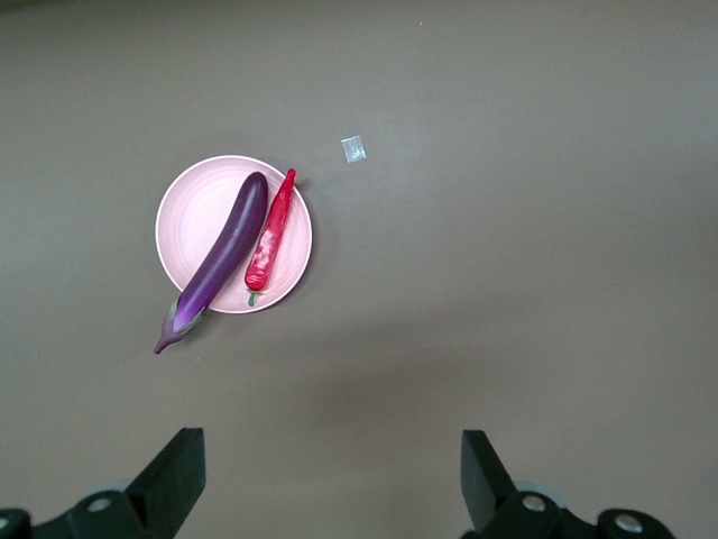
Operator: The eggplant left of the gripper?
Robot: Yes
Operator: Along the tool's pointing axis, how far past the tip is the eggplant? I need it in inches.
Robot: 14.4 inches in the pointing direction.
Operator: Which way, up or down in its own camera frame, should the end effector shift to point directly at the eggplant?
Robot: Go up to aim at the eggplant.
